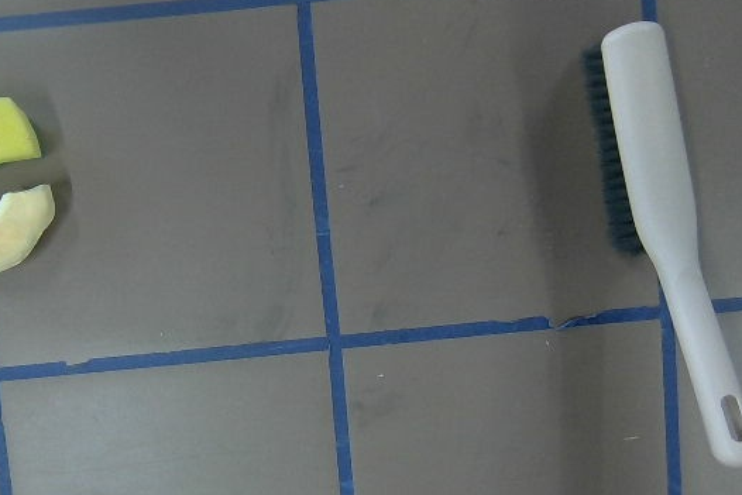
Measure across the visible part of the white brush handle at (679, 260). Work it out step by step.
True size ~ 27.1 cm
Edges: (626, 26), (725, 462)
Size in the image = sqrt((725 - 626)**2 + (462 - 26)**2) = 447 px
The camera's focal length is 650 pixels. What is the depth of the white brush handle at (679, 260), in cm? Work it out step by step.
Distance = focal length * true size / size in the image = 650 * 27.1 / 447 = 39.4 cm
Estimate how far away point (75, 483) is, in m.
0.471
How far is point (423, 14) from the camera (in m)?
0.444
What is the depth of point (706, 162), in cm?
45.5
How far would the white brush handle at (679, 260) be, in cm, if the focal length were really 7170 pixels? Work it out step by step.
Distance = focal length * true size / size in the image = 7170 * 27.1 / 447 = 434.7 cm
